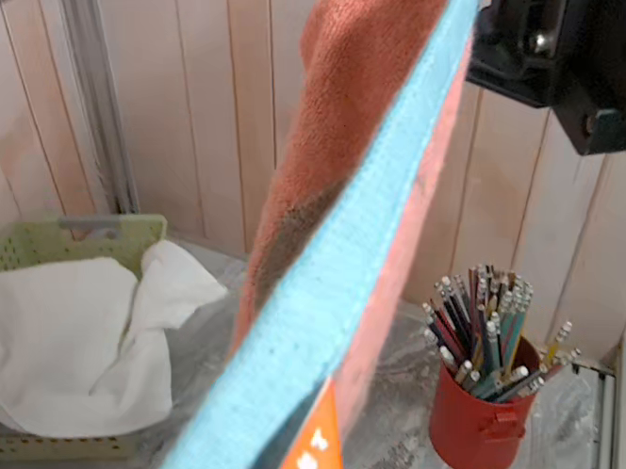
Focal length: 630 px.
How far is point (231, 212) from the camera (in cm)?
94.6
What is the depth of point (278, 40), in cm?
76.1
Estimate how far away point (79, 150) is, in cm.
91.6
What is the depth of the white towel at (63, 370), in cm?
67.3
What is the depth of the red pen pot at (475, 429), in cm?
58.3
